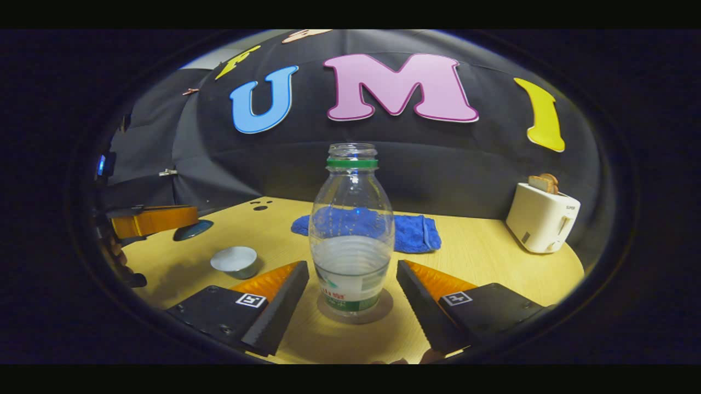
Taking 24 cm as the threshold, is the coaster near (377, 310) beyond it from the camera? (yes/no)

no

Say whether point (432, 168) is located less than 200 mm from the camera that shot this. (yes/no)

no

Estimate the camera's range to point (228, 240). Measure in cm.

32.5 cm

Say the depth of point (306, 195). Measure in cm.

56.6 cm

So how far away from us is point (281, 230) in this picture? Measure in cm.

38.5 cm

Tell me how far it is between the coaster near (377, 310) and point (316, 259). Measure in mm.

131 mm

